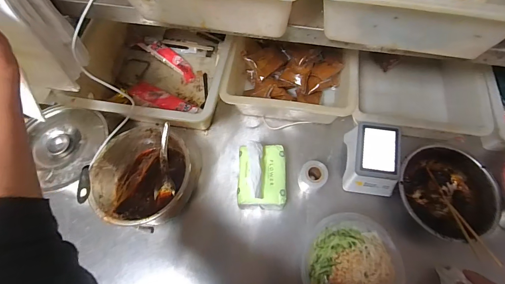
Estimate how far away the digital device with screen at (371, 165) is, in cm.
61.7
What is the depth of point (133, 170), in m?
0.533
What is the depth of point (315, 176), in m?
0.590
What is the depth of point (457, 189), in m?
0.566
